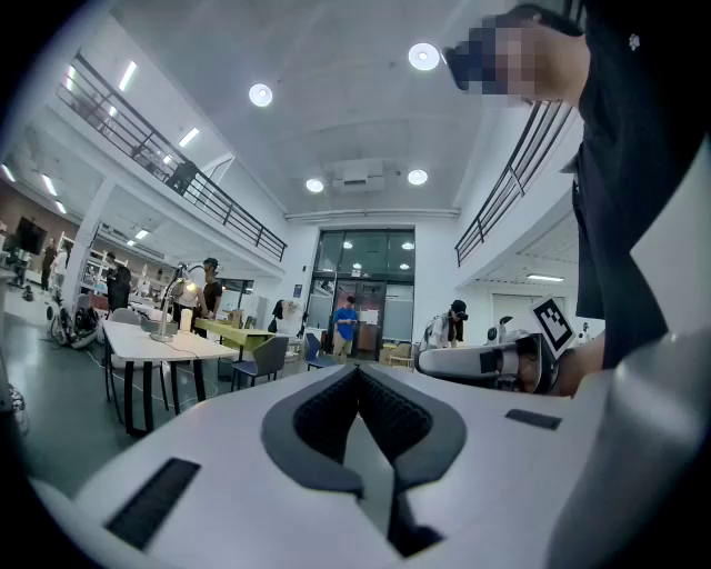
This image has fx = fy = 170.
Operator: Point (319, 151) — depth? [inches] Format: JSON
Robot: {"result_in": 157.7}
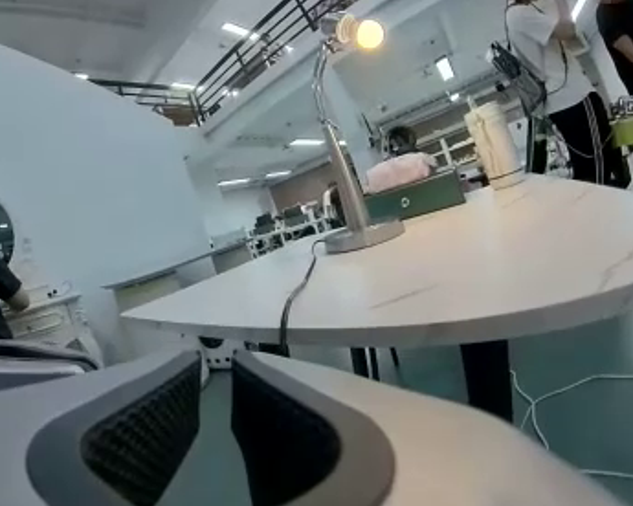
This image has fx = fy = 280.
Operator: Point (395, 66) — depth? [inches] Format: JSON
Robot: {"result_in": 144.4}
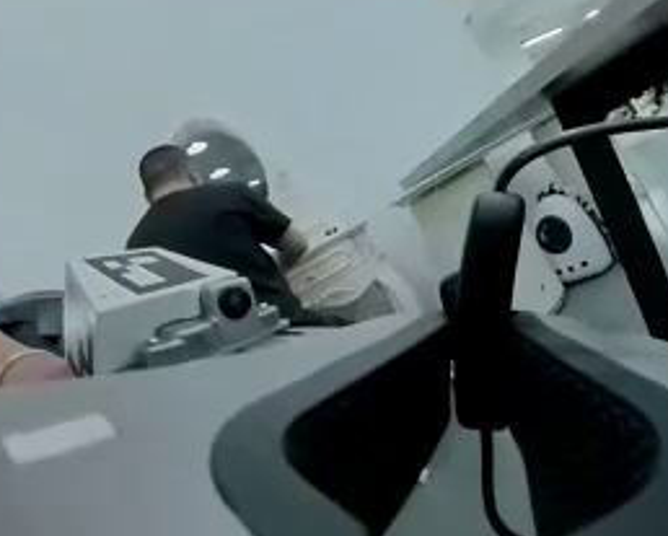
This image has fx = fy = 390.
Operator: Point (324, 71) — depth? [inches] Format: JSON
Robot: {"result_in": 78.6}
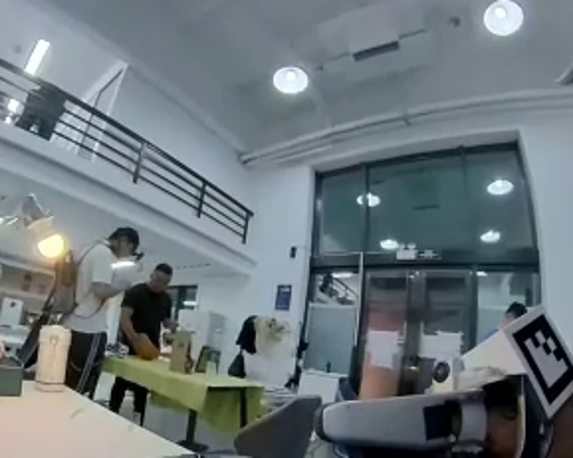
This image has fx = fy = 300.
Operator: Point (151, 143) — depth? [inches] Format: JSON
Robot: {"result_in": 161.1}
